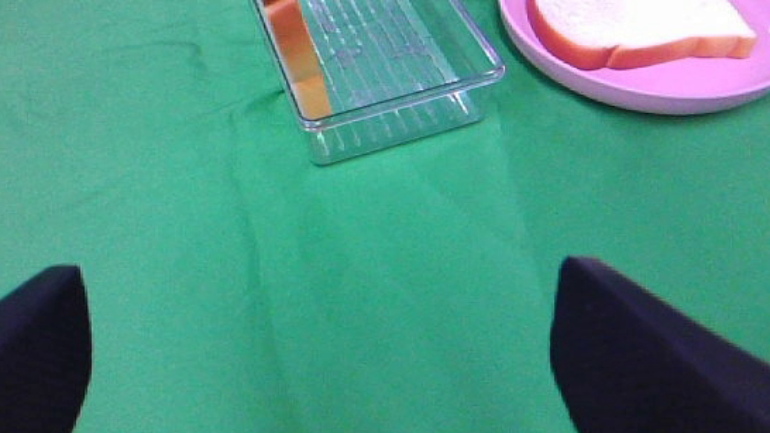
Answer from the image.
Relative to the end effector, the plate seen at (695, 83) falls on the right.
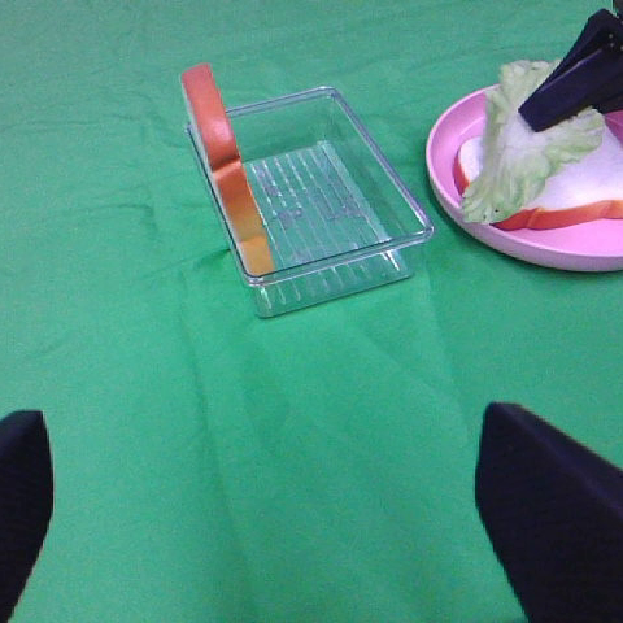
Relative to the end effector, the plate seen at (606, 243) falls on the right.
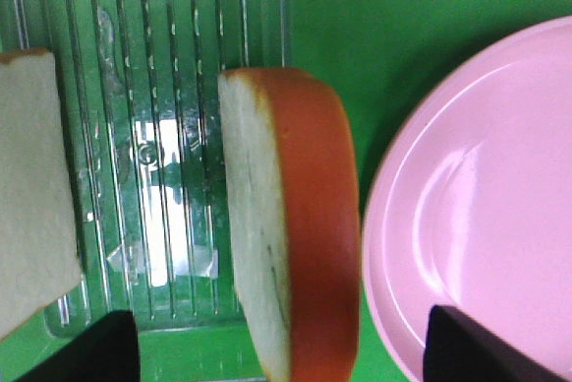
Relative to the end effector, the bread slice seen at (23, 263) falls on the left.
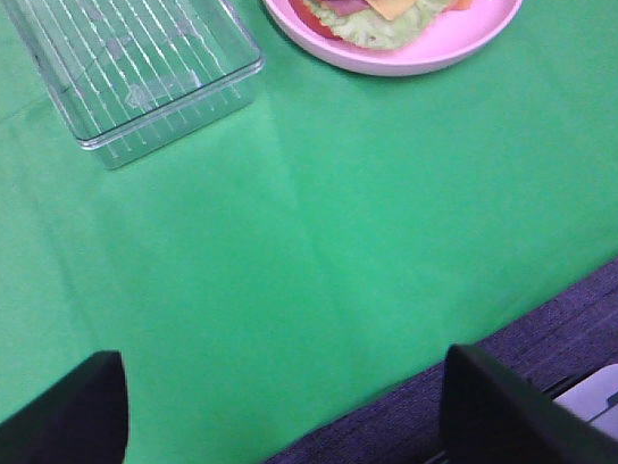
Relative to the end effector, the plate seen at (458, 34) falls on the right.
